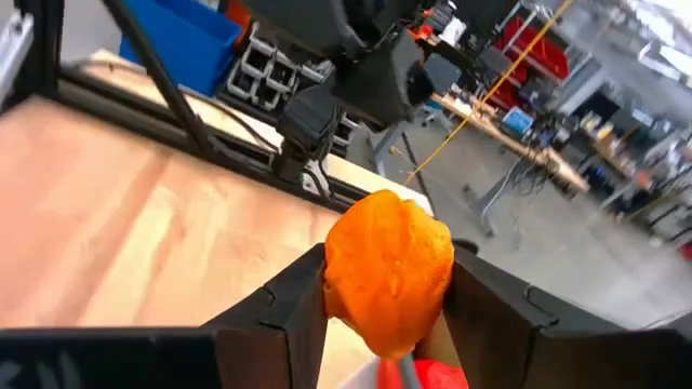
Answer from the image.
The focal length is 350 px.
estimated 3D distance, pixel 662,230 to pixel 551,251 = 274.4 cm.
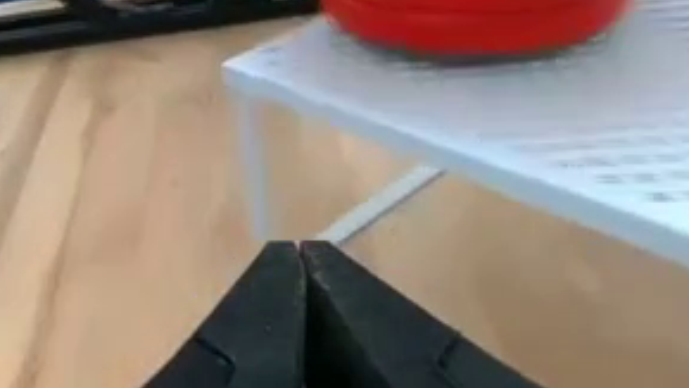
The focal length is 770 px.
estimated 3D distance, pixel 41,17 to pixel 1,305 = 44.0 cm.
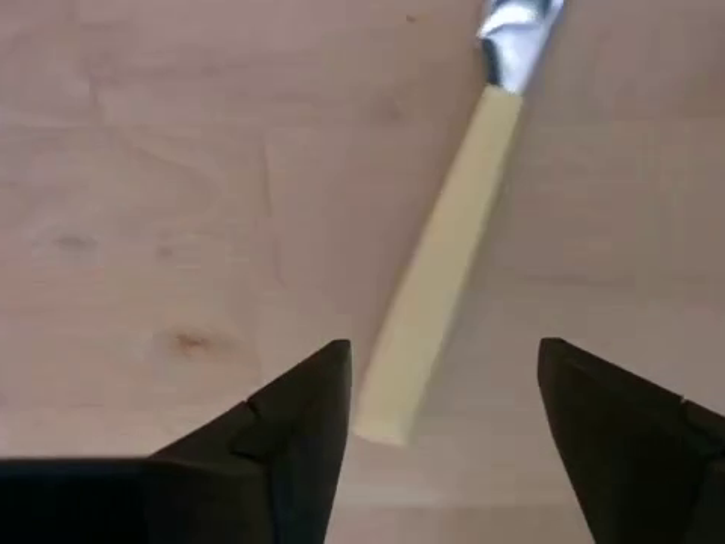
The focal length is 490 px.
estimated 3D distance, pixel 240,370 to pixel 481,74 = 12.2 cm.
